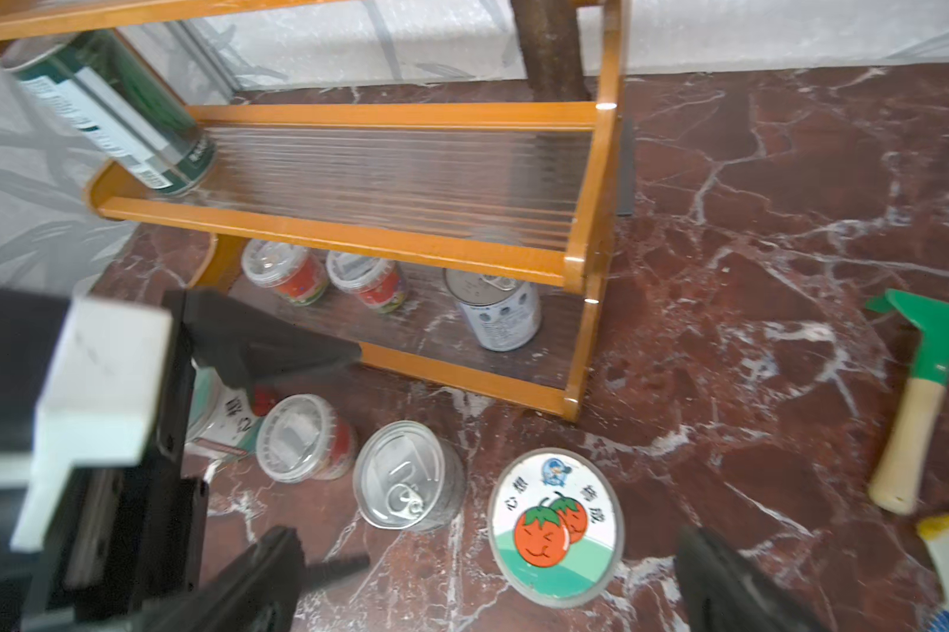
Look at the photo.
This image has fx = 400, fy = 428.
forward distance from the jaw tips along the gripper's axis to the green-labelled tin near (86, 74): 278 millimeters.
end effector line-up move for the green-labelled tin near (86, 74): Left by 305 millimeters / up by 107 millimeters.
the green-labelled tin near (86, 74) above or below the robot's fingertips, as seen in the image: Above.
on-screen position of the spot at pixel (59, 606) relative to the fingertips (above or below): Below.
